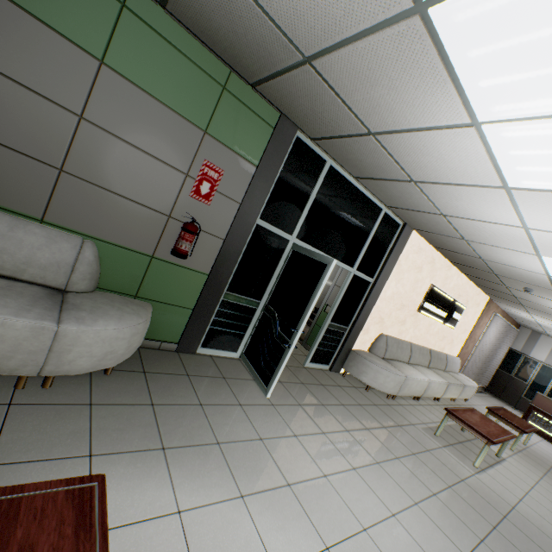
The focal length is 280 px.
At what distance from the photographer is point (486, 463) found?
4.77 m

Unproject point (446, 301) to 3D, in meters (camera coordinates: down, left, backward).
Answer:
(0.68, -4.53, -7.33)

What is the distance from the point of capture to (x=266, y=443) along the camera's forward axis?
9.07 feet

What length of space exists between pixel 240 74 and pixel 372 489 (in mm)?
4524

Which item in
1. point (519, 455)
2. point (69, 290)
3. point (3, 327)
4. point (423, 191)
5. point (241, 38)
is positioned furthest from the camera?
point (519, 455)

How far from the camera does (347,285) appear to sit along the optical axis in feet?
16.8

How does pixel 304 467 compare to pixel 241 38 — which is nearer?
pixel 241 38

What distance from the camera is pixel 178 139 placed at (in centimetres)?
288

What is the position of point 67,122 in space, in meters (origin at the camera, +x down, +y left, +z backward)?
(-1.33, 1.81, -2.40)

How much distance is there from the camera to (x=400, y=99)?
2197 mm

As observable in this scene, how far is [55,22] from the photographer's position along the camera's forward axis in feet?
7.13

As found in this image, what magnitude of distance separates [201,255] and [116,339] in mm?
1370

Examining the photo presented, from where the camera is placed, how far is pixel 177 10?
7.86 ft

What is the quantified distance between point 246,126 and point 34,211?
7.49 feet

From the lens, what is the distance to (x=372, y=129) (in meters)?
2.79

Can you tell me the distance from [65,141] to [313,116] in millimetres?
2422

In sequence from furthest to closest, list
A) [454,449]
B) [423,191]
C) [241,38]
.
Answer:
[454,449]
[423,191]
[241,38]

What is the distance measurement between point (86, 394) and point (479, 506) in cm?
462

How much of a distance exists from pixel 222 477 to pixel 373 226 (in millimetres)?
4355

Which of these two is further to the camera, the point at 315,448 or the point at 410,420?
the point at 410,420

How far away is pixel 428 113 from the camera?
221 centimetres

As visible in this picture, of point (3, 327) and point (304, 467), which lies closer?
point (3, 327)

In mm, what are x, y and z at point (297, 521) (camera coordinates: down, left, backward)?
(1868, -161, -2102)
